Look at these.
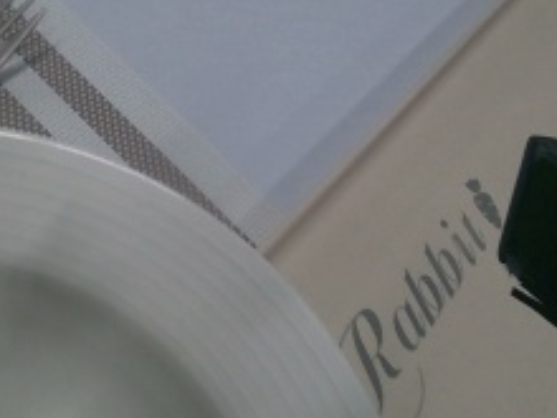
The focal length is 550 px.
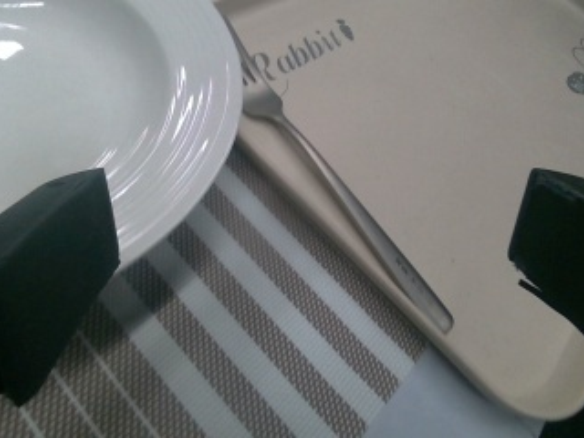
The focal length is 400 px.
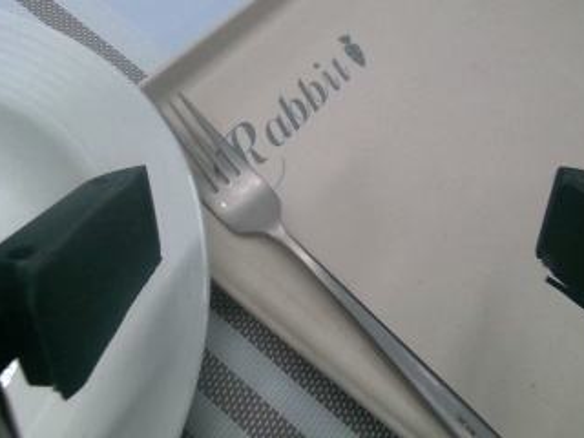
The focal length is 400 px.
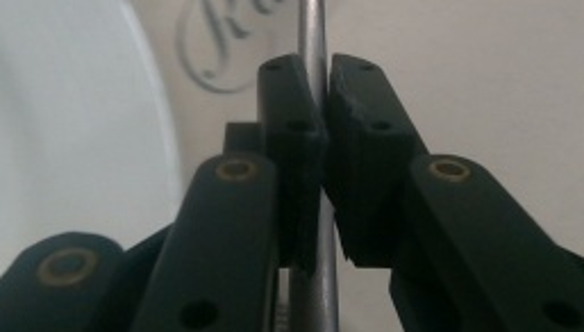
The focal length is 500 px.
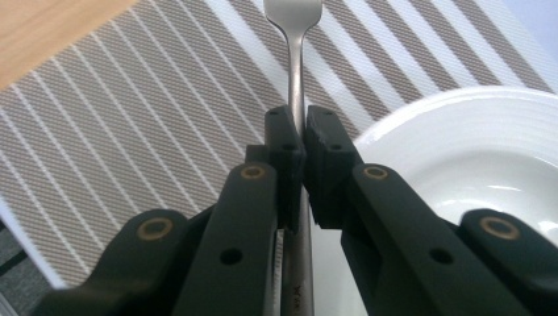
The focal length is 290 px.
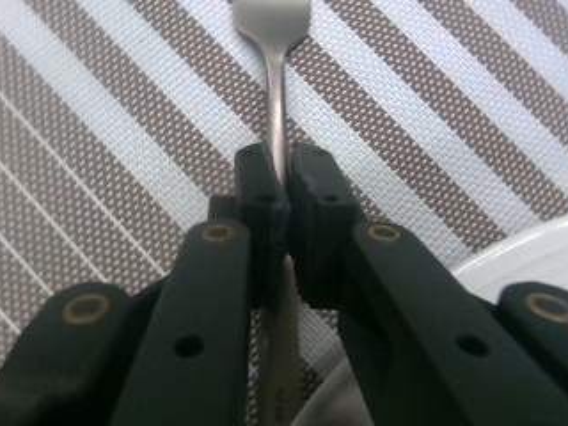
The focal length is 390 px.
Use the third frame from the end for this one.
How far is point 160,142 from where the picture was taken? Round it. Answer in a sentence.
I'd estimate 11 centimeters.
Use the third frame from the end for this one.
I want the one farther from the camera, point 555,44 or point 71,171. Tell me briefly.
Point 555,44, by depth.
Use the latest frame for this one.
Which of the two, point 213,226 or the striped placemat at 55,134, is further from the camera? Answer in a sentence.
The striped placemat at 55,134 is the more distant one.
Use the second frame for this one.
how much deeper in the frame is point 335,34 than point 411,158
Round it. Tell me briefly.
Just about 3 centimeters.
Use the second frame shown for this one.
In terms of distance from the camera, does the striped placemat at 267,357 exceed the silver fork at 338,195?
no
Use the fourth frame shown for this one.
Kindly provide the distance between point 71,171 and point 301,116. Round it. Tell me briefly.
6 centimeters
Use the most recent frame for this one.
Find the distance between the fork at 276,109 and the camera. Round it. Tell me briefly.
Approximately 11 centimeters.
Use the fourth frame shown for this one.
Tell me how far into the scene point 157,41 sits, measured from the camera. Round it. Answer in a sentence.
It's about 14 centimeters away.
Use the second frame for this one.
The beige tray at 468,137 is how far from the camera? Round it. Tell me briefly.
Depth: 24 centimeters.
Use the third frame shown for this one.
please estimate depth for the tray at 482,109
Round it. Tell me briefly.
Depth: 18 centimeters.
